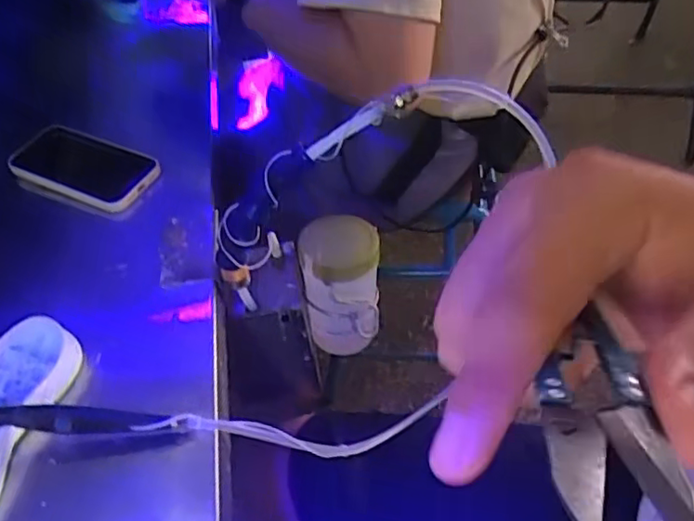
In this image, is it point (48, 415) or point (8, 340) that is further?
point (8, 340)

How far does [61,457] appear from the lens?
0.42 m

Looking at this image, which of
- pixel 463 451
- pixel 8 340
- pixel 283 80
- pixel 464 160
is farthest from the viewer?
pixel 283 80

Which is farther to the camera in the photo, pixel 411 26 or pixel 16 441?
pixel 411 26

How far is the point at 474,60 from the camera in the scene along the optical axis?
0.74m

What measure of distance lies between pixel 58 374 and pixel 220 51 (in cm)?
59.5

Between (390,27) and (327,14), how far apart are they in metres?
0.06

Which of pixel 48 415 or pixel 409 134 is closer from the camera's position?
pixel 48 415

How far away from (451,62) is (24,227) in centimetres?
51.4

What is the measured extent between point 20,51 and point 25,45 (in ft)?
0.04

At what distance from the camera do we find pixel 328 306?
1.950 ft

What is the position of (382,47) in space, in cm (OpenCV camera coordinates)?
(3.5, -21.1, 60.5)

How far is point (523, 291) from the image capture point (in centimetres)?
14.6

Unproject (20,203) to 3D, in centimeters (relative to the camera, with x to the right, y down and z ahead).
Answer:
(-34.0, -5.9, 62.6)

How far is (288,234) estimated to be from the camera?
2.704 feet

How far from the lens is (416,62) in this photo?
62.9 cm

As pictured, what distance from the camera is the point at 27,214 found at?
24.17 inches

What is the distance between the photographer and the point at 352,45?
23.94 inches

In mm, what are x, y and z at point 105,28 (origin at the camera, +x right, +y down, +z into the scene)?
(-372, -357, 924)

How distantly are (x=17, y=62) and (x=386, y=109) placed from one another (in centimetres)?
76.0

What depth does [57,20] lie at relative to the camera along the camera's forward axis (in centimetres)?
92.8

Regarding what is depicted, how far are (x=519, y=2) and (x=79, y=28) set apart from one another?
660 millimetres

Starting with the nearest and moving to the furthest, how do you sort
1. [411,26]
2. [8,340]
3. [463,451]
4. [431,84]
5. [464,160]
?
[463,451] < [431,84] < [8,340] < [411,26] < [464,160]
